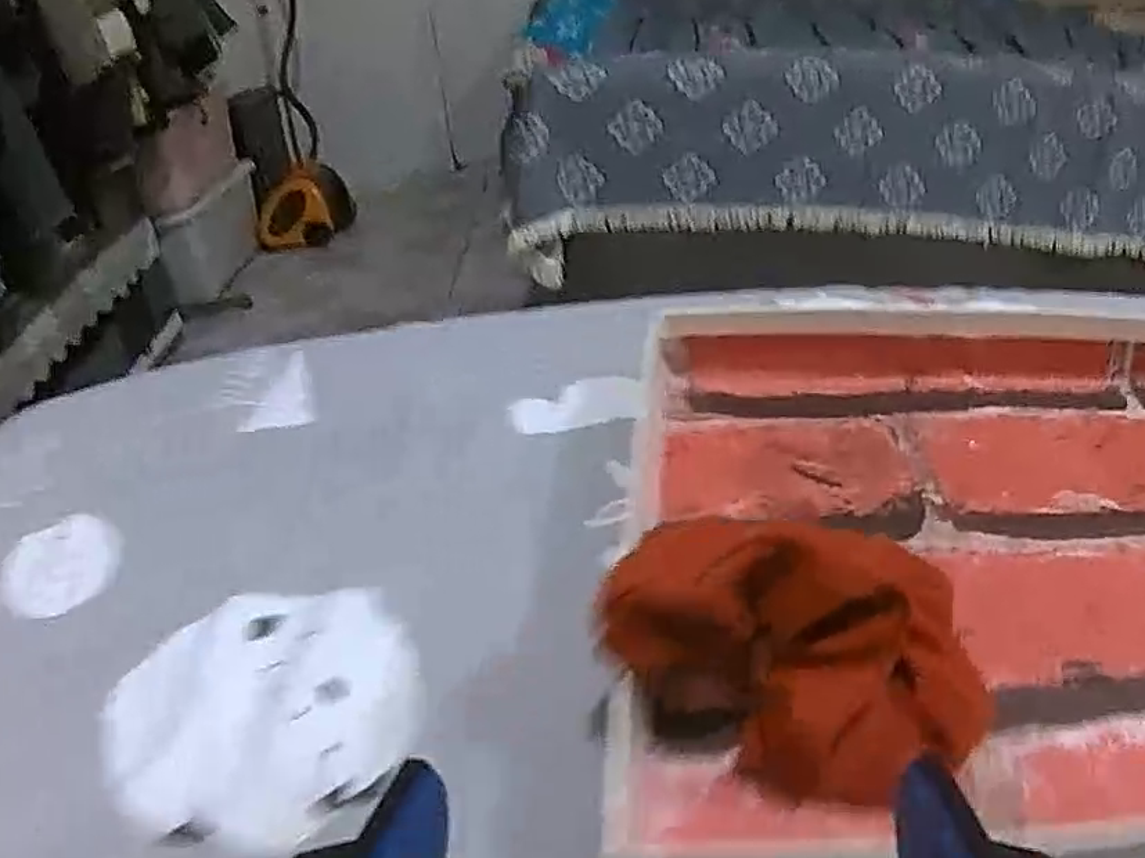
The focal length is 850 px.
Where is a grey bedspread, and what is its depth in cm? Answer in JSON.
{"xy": [715, 105], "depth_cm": 119.4}
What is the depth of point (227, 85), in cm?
265.0
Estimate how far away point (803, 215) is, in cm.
131.7
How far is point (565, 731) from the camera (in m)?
0.228
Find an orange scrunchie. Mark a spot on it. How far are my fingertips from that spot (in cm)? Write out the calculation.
Where the fingertips would meet: pixel (663, 765), depth ~ 13.1 cm
Orange scrunchie: pixel (838, 630), depth ~ 18.2 cm
Forward = object depth - fingertip depth = 18.2 - 13.1 = 5.1 cm
Right of the fingertips ~ 3.8 cm
Down from the fingertips ~ -1.6 cm
Distance = sqrt(forward**2 + right**2 + down**2) = sqrt(5.1**2 + 3.8**2 + (-1.6)**2) = 6.6 cm
